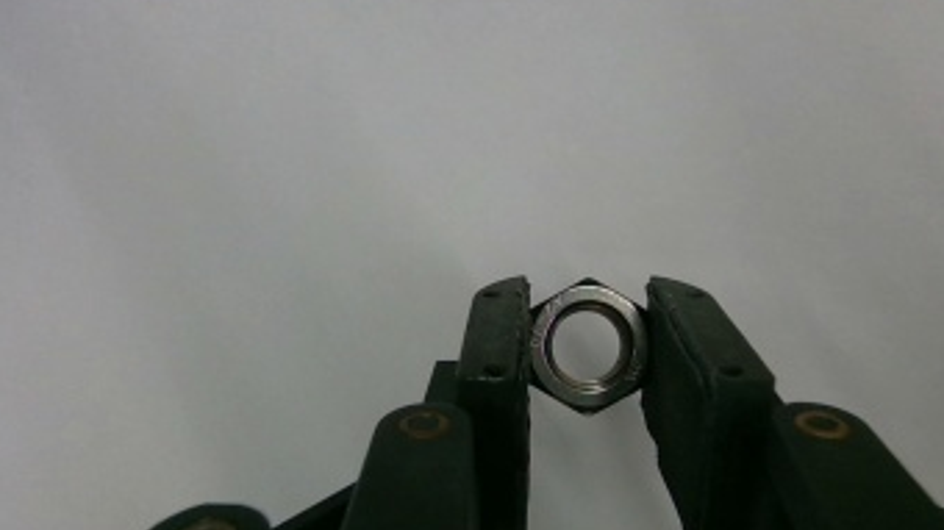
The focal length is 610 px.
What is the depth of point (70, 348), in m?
0.14
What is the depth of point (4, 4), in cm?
15.1
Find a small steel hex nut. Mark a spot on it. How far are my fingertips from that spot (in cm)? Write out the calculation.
Where the fingertips would meet: at (584, 326), depth ≈ 11.2 cm
Small steel hex nut: at (584, 395), depth ≈ 9.3 cm
Forward = object depth - fingertip depth = 9.3 - 11.2 = -1.9 cm
Right of the fingertips ≈ -0.2 cm
Down from the fingertips ≈ 1.0 cm
Total distance = sqrt(forward^2 + right^2 + down^2) = sqrt((-1.9)^2 + (-0.2)^2 + 1.0^2) = 2.2 cm
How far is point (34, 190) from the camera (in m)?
0.14
